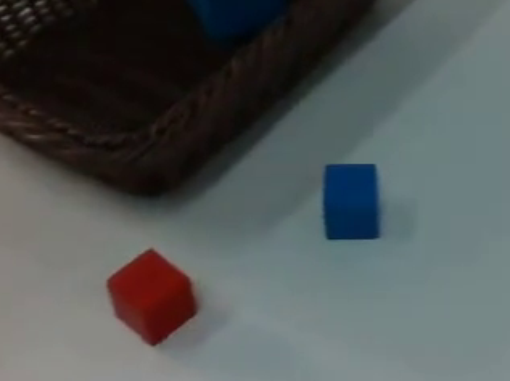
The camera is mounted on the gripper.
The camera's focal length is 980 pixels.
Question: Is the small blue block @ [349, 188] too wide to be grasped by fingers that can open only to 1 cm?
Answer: Yes

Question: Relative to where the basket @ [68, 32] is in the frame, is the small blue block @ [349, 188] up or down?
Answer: Down

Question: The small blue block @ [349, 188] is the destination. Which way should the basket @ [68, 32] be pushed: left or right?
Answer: Right

